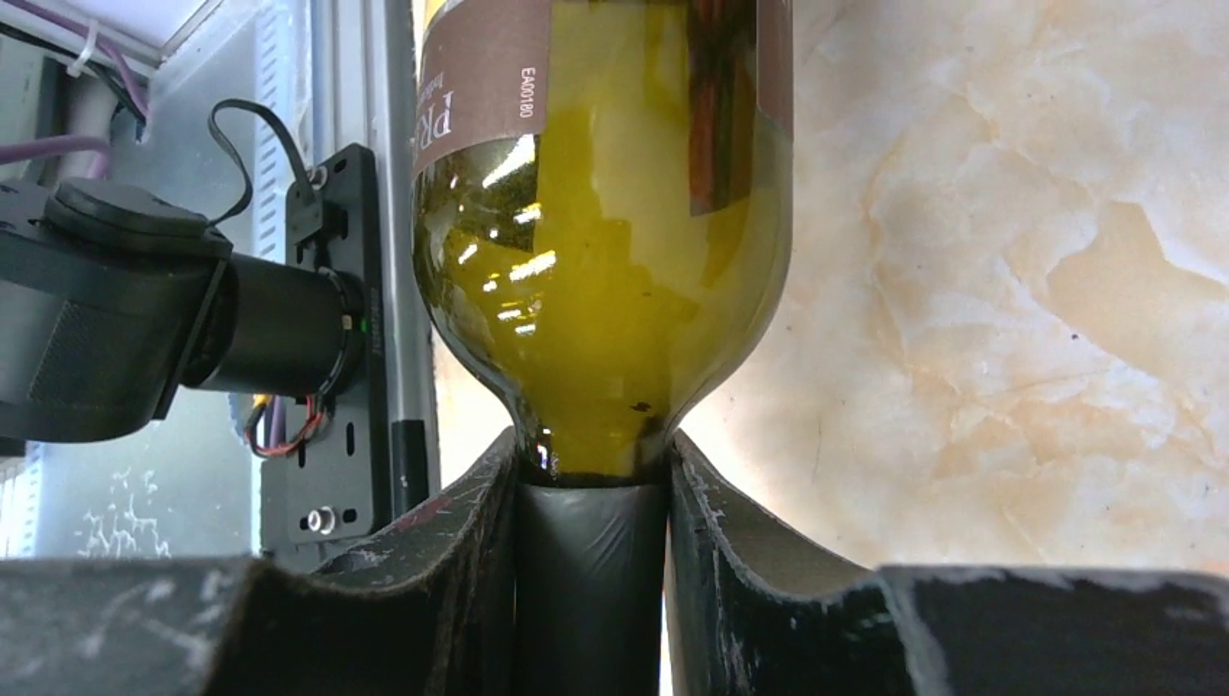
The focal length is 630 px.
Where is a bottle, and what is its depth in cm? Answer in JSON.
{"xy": [603, 131], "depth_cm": 9.8}
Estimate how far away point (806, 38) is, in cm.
20.3
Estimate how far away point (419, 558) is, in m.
0.074
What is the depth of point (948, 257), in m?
0.172
